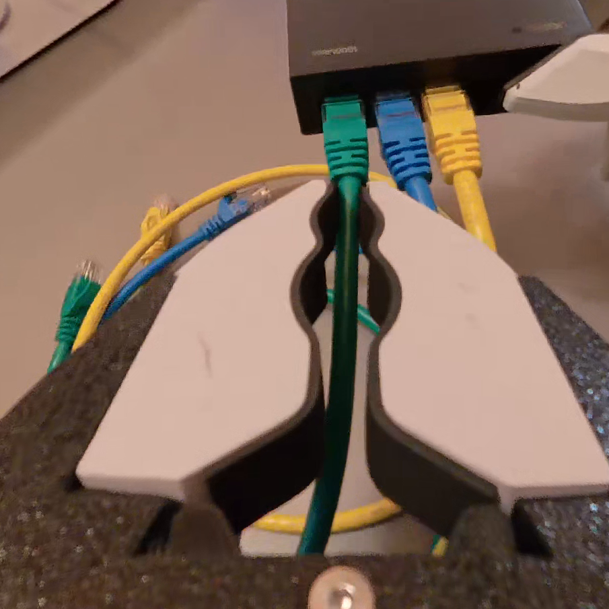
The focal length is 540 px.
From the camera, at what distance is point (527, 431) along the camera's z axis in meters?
0.069

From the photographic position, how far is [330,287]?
23.0cm

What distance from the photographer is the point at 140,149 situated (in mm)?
313

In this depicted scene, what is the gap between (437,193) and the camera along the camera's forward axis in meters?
0.263

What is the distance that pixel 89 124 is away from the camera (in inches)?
13.02

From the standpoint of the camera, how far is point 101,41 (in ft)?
1.199

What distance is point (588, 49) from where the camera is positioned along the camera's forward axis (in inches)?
4.87
